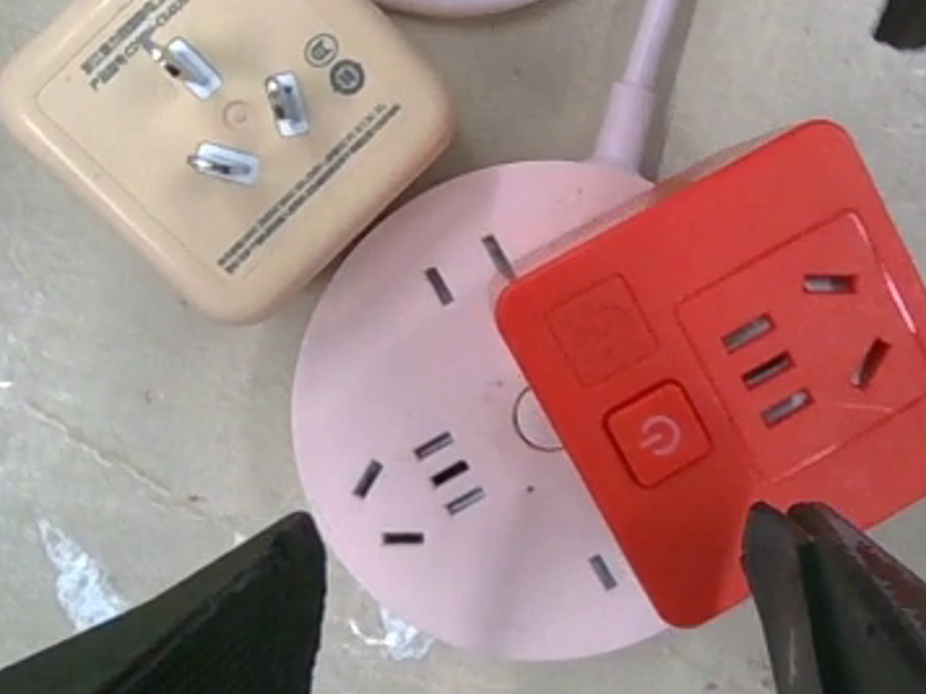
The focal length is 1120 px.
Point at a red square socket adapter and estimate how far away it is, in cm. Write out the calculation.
Pixel: (721, 331)
Edge pixels: (573, 462), (919, 276)
Size in pixels = √((919 - 573)² + (462 - 276)²) = 393 px
True size ≈ 5.9 cm
Distance from the camera = focal length × true size / size in pixels = 1120 × 5.9 / 393 = 16.8 cm
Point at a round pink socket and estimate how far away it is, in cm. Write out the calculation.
Pixel: (453, 513)
Edge pixels: (464, 175), (481, 650)
Size in pixels = √((481 - 464)² + (650 - 175)²) = 475 px
True size ≈ 9.4 cm
Distance from the camera = focal length × true size / size in pixels = 1120 × 9.4 / 475 = 22.2 cm
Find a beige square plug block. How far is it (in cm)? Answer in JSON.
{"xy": [224, 97], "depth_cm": 17.9}
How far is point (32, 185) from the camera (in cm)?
23.1
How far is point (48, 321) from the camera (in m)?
0.234
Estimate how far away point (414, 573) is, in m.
0.221
